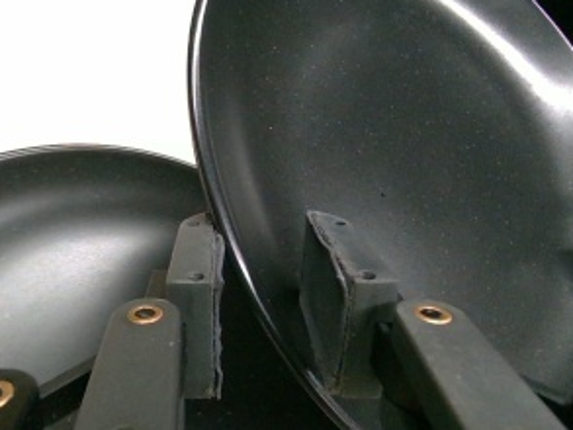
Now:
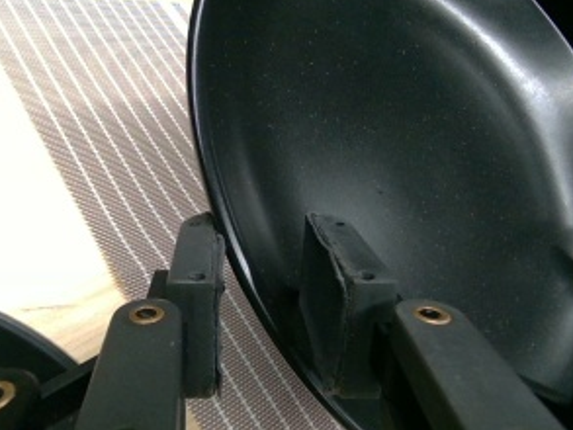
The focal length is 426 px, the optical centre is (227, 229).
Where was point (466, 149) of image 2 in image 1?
moved
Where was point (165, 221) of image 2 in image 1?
hidden
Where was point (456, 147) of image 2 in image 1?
moved
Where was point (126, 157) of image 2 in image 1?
hidden
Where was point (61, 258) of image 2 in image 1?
hidden
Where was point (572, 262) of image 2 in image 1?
moved
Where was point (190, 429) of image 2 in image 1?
hidden
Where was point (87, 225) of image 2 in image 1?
hidden
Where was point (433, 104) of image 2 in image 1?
moved
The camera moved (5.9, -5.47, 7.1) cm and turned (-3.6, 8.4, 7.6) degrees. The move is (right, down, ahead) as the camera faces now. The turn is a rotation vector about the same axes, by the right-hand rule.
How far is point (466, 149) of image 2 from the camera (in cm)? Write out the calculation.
In image 1: it moved, so can't triangulate
Estimated depth ≈ 18.6 cm
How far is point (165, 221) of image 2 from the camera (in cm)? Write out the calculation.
In image 1: hidden, so can't triangulate
Estimated depth ≈ 23.5 cm
